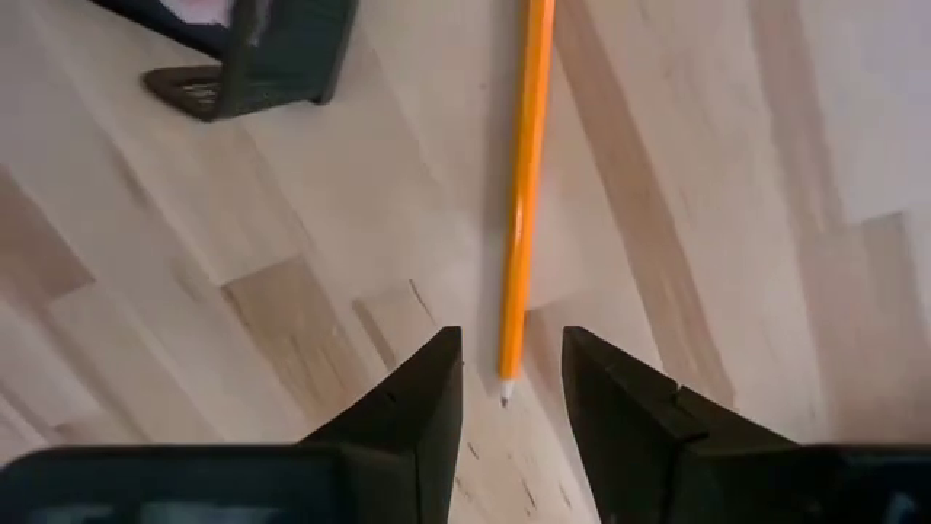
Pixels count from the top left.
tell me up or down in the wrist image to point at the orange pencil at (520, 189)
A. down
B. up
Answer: B
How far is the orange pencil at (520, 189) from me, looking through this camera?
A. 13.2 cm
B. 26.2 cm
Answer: A
